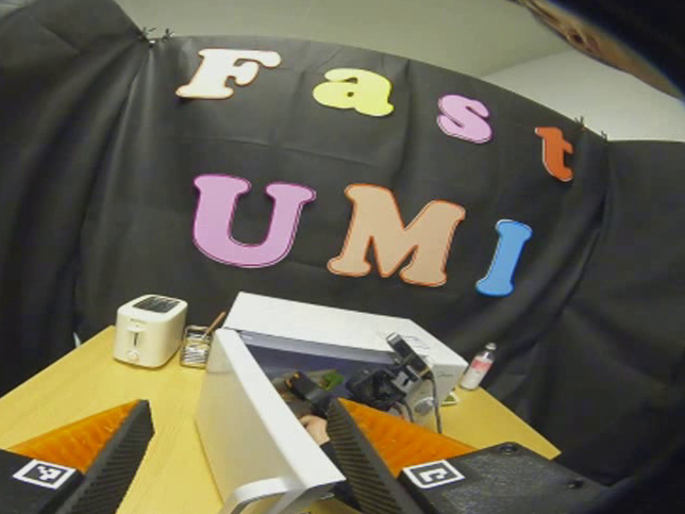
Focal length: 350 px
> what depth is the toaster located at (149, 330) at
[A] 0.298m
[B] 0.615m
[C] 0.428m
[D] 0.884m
B
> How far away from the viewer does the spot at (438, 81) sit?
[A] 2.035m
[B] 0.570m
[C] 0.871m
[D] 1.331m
C
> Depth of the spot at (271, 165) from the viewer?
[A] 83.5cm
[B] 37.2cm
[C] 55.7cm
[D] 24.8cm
A
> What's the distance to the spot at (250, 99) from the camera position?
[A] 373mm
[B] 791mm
B
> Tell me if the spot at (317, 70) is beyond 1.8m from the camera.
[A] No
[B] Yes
A
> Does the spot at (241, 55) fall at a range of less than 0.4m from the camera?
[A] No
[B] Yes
A
